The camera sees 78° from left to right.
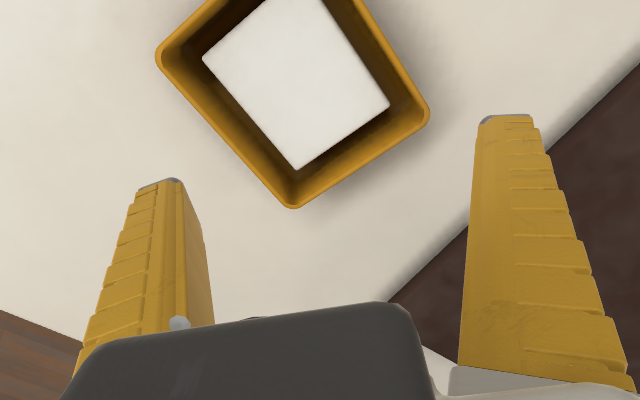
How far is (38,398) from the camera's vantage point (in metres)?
1.754

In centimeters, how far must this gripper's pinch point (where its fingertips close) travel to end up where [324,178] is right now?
16.5

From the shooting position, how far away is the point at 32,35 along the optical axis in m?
0.320

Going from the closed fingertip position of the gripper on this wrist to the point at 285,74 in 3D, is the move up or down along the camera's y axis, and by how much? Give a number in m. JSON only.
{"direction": "up", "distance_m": 0.085}

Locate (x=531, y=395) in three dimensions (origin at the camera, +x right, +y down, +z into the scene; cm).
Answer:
(2.5, 2.3, 4.7)

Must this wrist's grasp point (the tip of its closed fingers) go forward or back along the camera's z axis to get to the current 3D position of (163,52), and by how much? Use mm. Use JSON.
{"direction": "forward", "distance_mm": 105}

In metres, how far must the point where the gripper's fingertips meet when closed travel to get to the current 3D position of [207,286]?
0.068

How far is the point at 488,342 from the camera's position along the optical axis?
0.066 meters

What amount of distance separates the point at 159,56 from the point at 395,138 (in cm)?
18.0

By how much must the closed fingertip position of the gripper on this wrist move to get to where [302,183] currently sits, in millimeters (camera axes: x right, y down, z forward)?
(-20, -5, 190)

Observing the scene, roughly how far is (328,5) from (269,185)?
147 millimetres

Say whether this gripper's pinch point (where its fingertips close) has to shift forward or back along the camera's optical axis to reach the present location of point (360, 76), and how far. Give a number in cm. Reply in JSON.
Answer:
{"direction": "forward", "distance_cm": 12.8}

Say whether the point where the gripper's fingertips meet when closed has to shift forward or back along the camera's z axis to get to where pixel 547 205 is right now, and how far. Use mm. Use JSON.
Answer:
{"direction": "back", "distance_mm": 76}

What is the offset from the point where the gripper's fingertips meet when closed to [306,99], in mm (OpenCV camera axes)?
(-15, -68, 137)

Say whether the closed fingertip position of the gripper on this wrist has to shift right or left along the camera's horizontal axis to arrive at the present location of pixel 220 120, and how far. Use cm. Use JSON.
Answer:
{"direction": "left", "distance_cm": 8.2}

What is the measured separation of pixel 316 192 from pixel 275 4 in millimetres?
142

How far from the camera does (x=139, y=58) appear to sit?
0.328 metres

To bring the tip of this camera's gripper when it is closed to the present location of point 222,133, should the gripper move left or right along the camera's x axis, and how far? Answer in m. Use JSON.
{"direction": "left", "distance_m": 0.079}

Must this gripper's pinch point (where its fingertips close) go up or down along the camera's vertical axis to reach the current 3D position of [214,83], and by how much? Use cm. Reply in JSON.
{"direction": "up", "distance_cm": 8.8}

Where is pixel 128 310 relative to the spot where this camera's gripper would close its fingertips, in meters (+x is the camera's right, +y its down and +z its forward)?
(-0.049, 0.036, -0.077)
